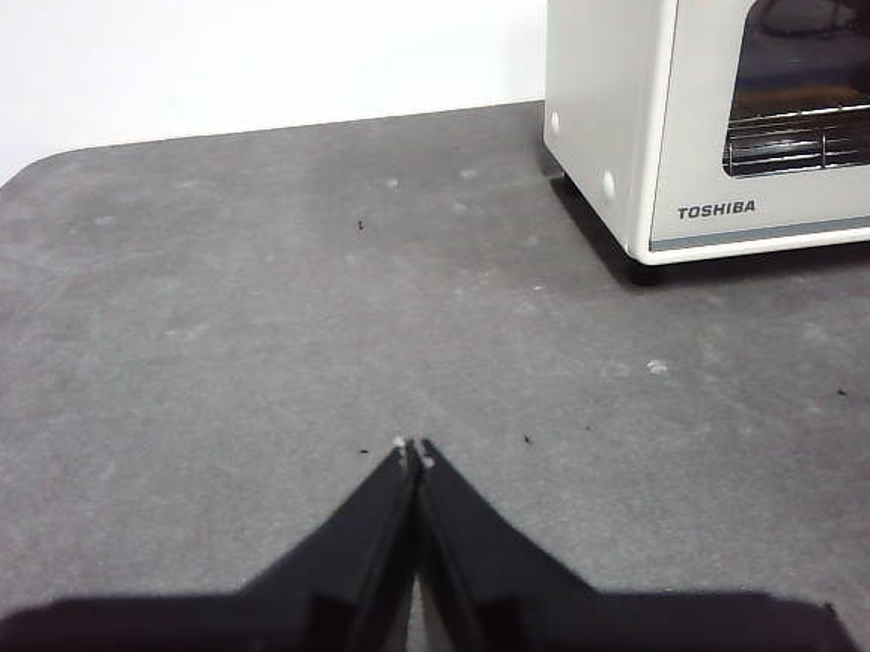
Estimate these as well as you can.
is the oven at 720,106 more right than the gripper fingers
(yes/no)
Yes
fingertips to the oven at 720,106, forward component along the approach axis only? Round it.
24 cm
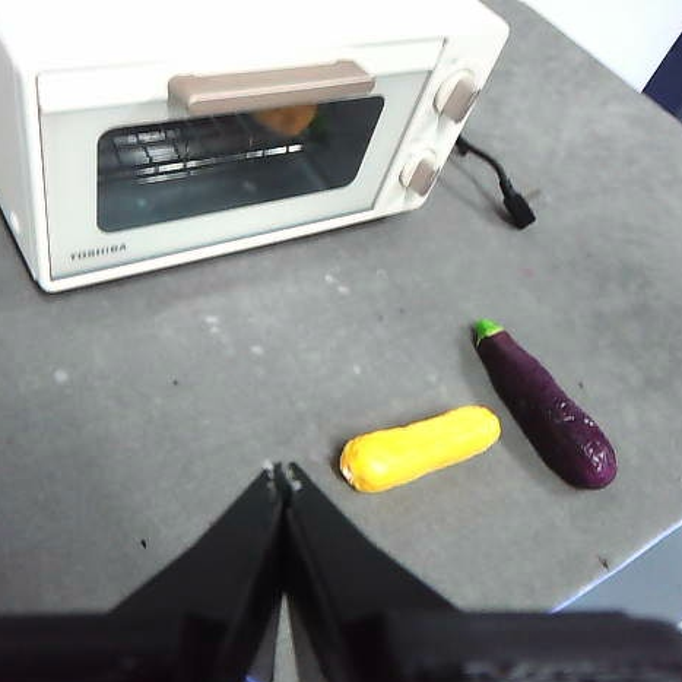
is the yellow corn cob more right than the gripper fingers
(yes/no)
Yes
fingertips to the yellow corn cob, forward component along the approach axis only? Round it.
30 cm
